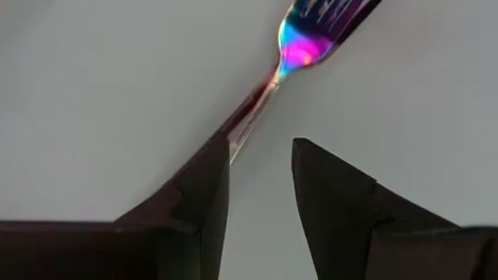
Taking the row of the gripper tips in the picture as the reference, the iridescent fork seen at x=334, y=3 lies above it.
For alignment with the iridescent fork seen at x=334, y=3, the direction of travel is right.
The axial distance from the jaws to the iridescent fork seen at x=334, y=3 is 6.1 cm.
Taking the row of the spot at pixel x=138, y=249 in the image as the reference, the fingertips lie above it.
